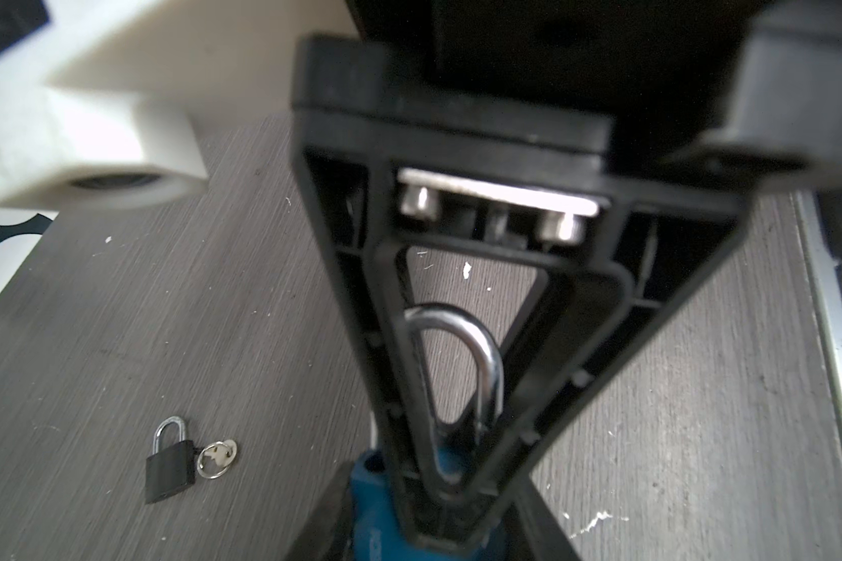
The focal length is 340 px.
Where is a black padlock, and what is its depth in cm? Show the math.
Pixel: (170, 466)
Endpoints: (170, 417), (170, 496)
Size in the image = 496 − 417 = 79 px
True size ≈ 5.5 cm
Depth = focal length × true size / size in the image = 340 × 5.5 / 79 = 23.7 cm
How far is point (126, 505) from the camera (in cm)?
24.3
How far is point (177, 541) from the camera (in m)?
0.23
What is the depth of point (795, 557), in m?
0.16
